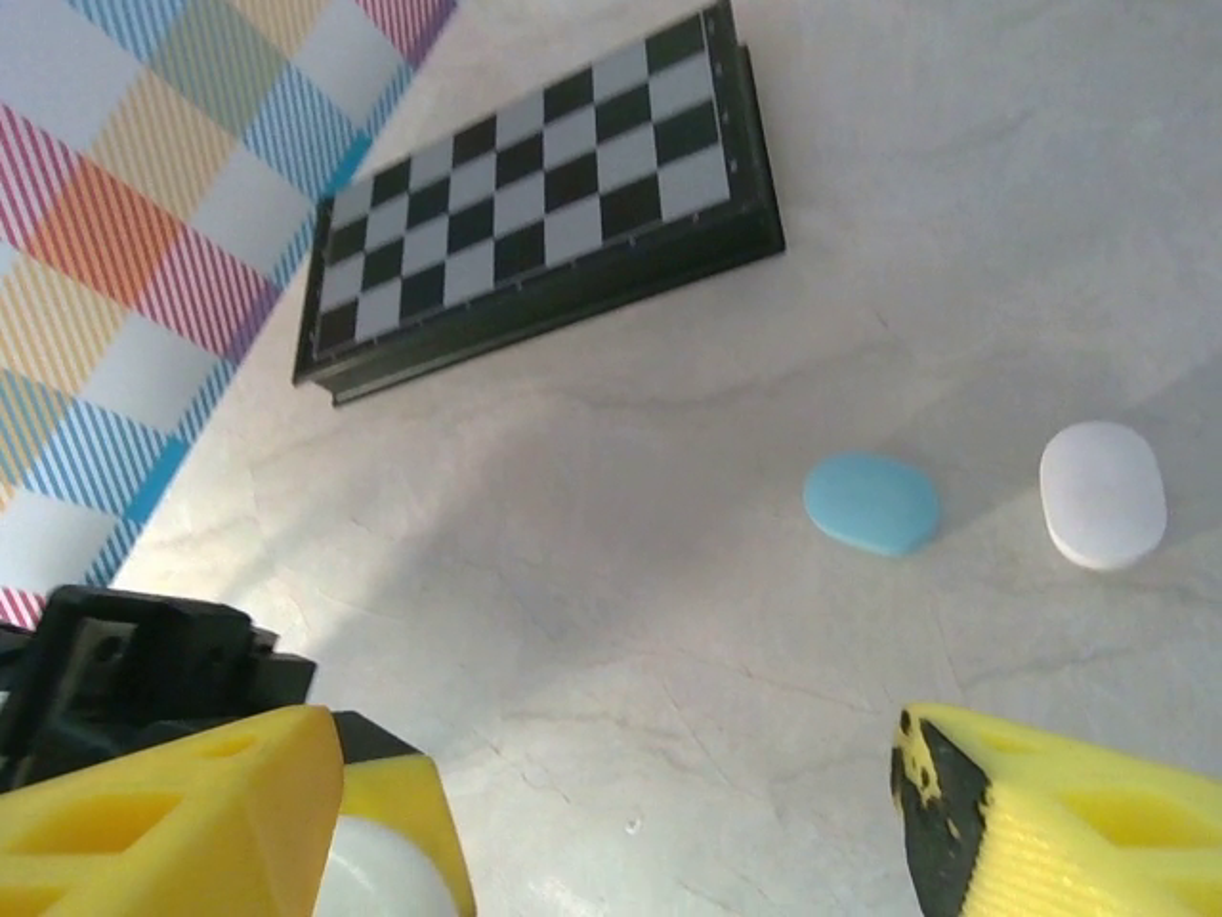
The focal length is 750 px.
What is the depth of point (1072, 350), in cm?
34.4
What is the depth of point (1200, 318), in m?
0.324
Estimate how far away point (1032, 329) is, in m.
0.356
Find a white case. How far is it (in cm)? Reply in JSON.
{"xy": [1102, 493], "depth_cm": 29.5}
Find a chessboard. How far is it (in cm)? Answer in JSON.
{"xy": [535, 190], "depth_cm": 49.6}
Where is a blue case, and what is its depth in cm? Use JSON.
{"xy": [869, 505], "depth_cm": 33.8}
